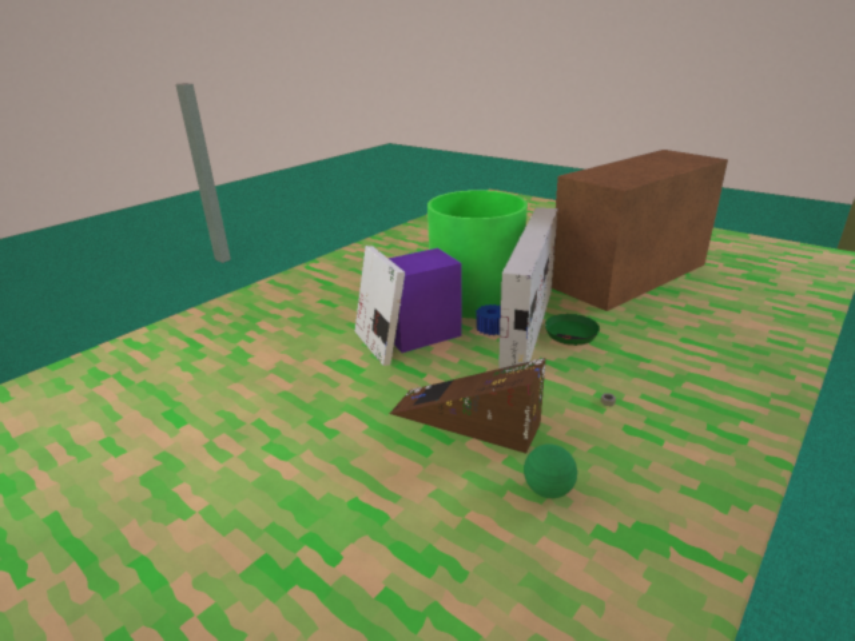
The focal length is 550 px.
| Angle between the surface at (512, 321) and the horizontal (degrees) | 90 |
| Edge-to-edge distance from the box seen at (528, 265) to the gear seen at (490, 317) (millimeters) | 10 |
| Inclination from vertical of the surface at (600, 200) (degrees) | 0 |
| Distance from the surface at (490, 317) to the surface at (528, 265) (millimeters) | 128 |
